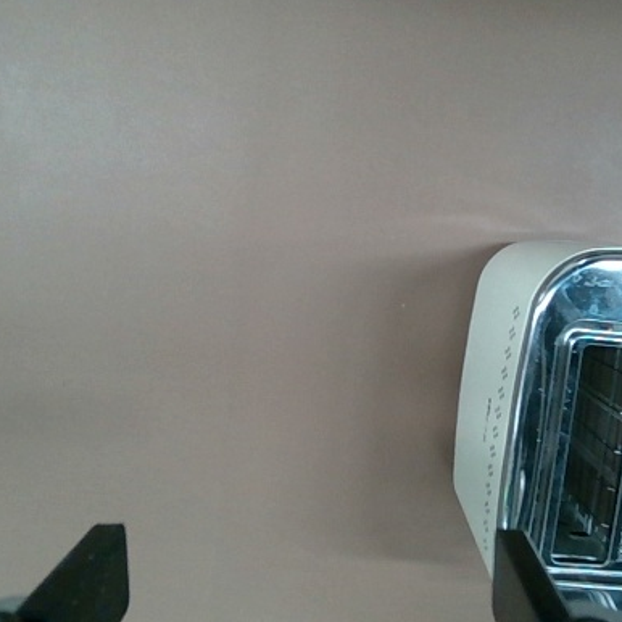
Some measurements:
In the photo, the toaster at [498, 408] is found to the right of the gripper.
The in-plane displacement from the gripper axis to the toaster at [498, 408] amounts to 10.5 centimeters to the right and 2.9 centimeters down.
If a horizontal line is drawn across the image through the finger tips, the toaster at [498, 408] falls above it.
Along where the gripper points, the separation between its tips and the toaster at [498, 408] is 23.9 centimeters.
